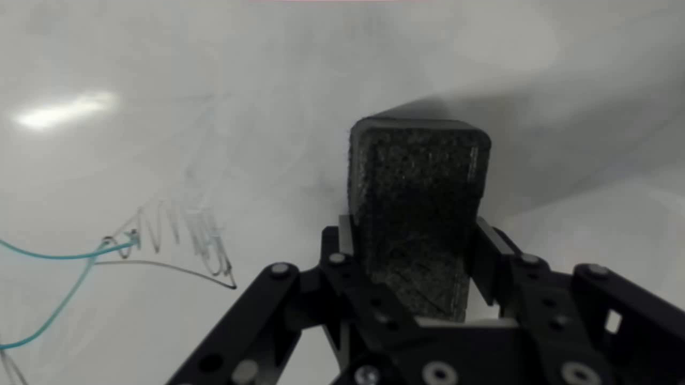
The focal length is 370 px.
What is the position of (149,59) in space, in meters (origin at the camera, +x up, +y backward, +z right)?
(0.048, -0.132, -0.067)

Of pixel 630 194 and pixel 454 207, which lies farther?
pixel 630 194

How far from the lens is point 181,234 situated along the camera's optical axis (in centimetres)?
15.6

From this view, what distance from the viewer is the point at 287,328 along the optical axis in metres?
0.109

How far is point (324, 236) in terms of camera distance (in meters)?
0.145

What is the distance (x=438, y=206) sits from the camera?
0.140 m

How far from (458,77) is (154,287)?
0.524ft

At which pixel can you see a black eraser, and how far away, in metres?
(420,165), 0.135 metres

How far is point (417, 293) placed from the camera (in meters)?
0.150

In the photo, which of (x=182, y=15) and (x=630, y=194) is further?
(x=630, y=194)

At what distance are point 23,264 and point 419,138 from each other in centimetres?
16.5

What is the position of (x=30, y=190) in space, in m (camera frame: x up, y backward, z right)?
(0.001, -0.138, -0.116)

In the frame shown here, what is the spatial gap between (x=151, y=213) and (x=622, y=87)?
0.206 meters

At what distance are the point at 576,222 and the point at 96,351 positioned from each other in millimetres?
232

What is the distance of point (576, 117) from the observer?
0.161m

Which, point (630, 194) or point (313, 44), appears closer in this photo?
point (313, 44)

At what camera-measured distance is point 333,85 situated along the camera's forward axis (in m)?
0.147

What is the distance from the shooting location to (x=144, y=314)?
0.543 ft
